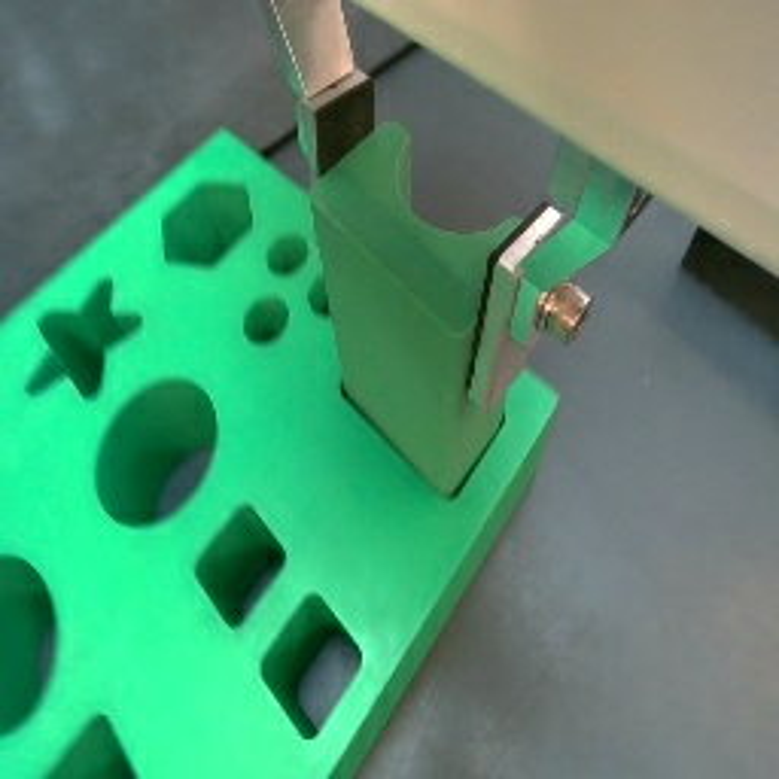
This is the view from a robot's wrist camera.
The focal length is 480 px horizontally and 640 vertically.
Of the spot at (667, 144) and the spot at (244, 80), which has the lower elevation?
the spot at (244, 80)

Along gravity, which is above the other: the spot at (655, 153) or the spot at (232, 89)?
the spot at (655, 153)

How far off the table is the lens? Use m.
approximately 0.214 m

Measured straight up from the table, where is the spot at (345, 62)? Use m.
approximately 0.142 m

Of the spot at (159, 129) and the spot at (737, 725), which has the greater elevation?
the spot at (159, 129)

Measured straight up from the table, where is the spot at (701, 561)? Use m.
approximately 0.000 m

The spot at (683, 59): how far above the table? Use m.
approximately 0.180 m

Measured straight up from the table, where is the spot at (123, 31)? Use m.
approximately 0.068 m

